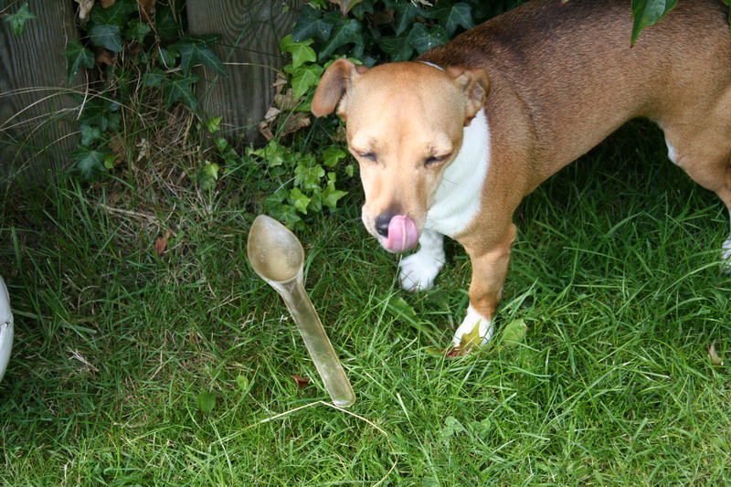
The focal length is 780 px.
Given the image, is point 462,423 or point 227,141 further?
point 227,141

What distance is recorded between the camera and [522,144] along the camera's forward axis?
281cm

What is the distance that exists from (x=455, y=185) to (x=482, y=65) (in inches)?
18.8

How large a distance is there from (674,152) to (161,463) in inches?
90.6

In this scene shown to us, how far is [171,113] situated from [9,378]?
1279 mm

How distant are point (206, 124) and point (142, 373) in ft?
3.60

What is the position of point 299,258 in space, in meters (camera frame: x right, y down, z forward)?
(-0.23, 0.05, 2.72)

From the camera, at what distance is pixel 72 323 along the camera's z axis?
313cm

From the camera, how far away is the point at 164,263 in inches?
130

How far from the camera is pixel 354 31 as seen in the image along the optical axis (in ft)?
10.2

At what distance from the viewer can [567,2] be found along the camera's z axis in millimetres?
2855

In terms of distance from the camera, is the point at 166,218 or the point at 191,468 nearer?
the point at 191,468

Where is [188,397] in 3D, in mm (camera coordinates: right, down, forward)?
(-677, 588, 2982)

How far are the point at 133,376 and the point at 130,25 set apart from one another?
4.54ft

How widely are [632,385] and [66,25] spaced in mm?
2583

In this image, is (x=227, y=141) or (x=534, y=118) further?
(x=227, y=141)

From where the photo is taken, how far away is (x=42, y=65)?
122 inches

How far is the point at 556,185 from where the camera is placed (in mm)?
3533

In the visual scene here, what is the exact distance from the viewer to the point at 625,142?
3621 mm

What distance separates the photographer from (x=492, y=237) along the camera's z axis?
2.84 metres

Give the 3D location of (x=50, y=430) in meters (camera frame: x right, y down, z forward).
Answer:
(-1.17, 0.70, 2.90)
